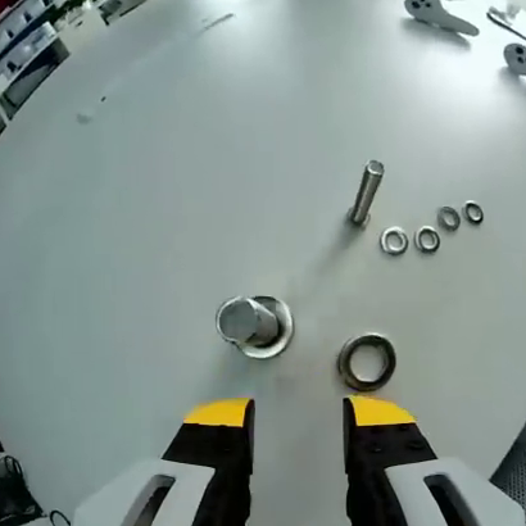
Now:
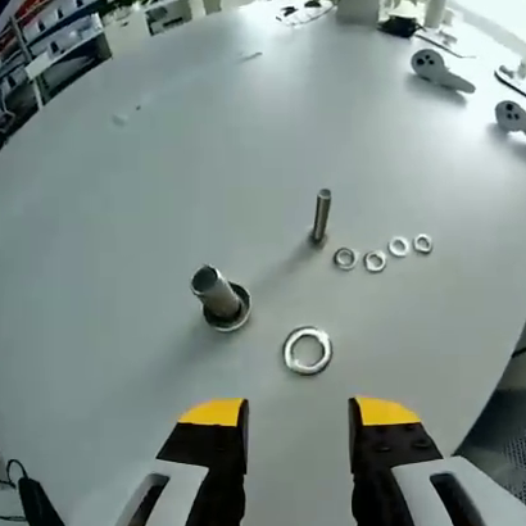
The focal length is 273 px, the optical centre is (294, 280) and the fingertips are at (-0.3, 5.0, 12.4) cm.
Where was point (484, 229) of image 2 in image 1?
[524, 187]
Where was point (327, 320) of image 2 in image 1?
[385, 319]
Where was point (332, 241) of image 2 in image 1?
[375, 221]
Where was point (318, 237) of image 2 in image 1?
[360, 219]
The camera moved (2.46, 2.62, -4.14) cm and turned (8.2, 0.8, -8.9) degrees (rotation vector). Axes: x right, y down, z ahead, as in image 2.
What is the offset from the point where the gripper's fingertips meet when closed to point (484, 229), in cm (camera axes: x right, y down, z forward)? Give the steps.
Same point in image 1: (524, 187)
Lens distortion: too large to triangulate
Depth ≈ 23.4 cm
Right of the camera ≈ 20.1 cm
Down from the camera ≈ -5.4 cm
From the fingertips = (right, down, depth) - fingertips = (20.1, -5.4, 23.4) - (-0.3, 5.0, 12.4) = (20.4, -10.4, 11.0) cm
Between the fingers? no
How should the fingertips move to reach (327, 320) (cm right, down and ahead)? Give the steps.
Same point in image 1: (385, 319)
Lens distortion: small
With the camera's turn undone = (385, 319) rotated by (-8.2, -0.8, 8.9) degrees = (373, 374)
Parallax in y = 374 - 320 = 54 px
Pixels from centre = 374 - 280 = 94 px
Depth = (focal length · move down - pixels from centre · move ahead) / parallax = (273 · 2.62 - 94 · (-4.14)) / 54 = (715.26 - (-389.16)) / 54 = 1104.42 / 54 = 20.5 cm
Right of the camera = (x - centre x) · depth / focal length = (327 - 294) · 20.5 / 273 = 2.5 cm
Down from the camera = (y - centre y) · depth / focal length = (320 - 280) · 20.5 / 273 = 3.0 cm
From the fingertips = (right, down, depth) - fingertips = (2.5, 3.0, 20.5) - (-0.3, 5.0, 12.4) = (2.8, -2.0, 8.1) cm
Between the fingers? no
